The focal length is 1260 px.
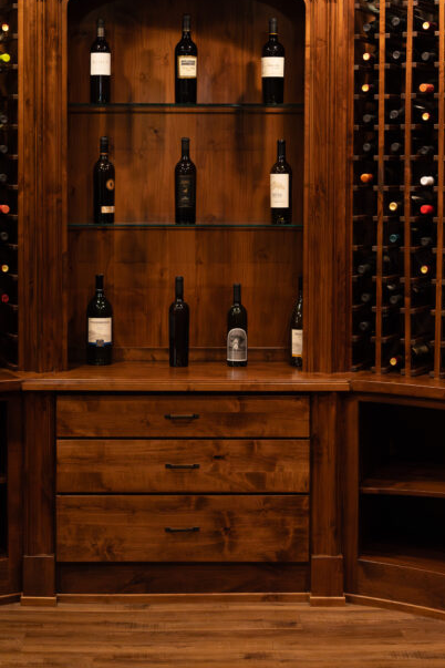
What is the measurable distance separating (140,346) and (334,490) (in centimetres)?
105

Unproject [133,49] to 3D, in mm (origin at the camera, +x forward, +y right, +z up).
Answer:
(5181, -368, 1174)

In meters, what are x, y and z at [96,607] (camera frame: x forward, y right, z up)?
(4.77, -0.48, -1.04)

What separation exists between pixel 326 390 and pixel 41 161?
55.0 inches

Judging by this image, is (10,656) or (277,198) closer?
(10,656)

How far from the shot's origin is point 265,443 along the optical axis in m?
4.78

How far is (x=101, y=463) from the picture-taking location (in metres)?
4.75

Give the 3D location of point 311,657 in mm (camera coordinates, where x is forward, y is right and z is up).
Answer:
(4267, 301, -1092)

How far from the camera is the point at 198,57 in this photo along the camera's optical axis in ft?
17.1

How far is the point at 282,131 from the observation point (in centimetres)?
520

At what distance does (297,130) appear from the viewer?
5.20 m

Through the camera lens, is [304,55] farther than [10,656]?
Yes

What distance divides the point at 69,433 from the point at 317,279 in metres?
1.12

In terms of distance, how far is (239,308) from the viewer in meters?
5.15

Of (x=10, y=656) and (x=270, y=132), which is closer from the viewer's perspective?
(x=10, y=656)

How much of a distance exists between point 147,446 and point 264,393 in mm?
482

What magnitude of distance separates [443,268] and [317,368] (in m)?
0.63

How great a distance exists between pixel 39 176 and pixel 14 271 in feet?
1.25

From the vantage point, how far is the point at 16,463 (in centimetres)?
478

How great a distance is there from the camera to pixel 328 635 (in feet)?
14.7

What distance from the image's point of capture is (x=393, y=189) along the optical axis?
4.72m
